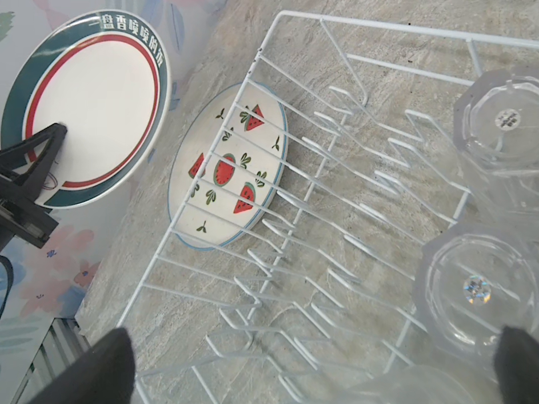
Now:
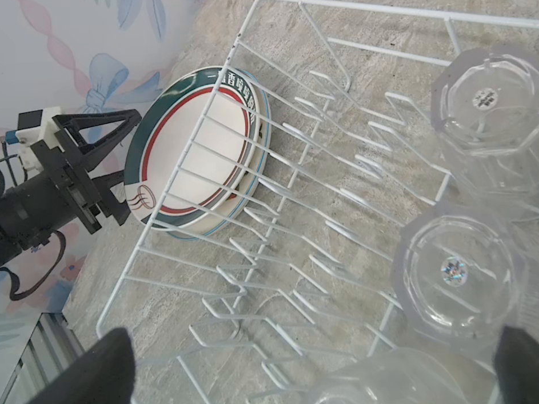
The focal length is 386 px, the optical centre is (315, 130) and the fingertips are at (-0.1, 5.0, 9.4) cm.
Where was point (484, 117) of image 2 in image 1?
[502, 135]
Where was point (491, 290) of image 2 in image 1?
[514, 310]
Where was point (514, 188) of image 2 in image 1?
[535, 209]
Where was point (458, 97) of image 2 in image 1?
[480, 117]
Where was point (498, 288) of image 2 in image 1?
[522, 309]
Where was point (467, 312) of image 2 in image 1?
[487, 331]
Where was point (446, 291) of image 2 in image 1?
[463, 309]
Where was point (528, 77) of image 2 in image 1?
out of view
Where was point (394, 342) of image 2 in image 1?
[411, 359]
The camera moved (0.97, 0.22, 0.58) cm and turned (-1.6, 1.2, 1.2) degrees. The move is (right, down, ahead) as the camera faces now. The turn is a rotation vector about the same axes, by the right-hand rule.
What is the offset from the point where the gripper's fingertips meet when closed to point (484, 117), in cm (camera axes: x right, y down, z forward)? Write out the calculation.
In image 1: (502, 135)
Lens distortion: small
Without the rotation = (502, 135) rotated by (1.6, -1.2, -1.2) degrees = (492, 120)
Disparity in x = 492 - 484 = 8 px, too small to triangulate
Depth by eye ≈ 21.1 cm
Right of the camera = (x - centre x) × depth / focal length = (484 - 315) × 21.1 / 386 = 9.2 cm
Down from the camera = (y - centre y) × depth / focal length = (117 - 130) × 21.1 / 386 = -0.7 cm
From the fingertips = (right, down, depth) - fingertips = (9.2, -0.7, 21.1) - (-0.1, 5.0, 9.4) = (9.3, -5.7, 11.7) cm
Between the fingers? no
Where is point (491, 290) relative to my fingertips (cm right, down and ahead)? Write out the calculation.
In image 1: (514, 310)
Lens distortion: small
Without the rotation = (514, 310) rotated by (1.6, -1.2, -1.2) degrees = (505, 291)
Disparity in x = 505 - 491 = 14 px
Pixels from centre = 505 - 315 = 190 px
Depth = (focal length × move right - pixels from centre × move ahead) / disparity = (386 × 0.97 - 190 × 0.58) / 14 = (374.42 - 110.2) / 14 = 264.22 / 14 = 18.9 cm
Right of the camera ≈ 8.7 cm
Down from the camera ≈ 7.4 cm
From the fingertips = (right, down, depth) - fingertips = (8.7, 7.4, 18.9) - (-0.1, 5.0, 9.4) = (8.8, 2.4, 9.5) cm
Between the fingers? no
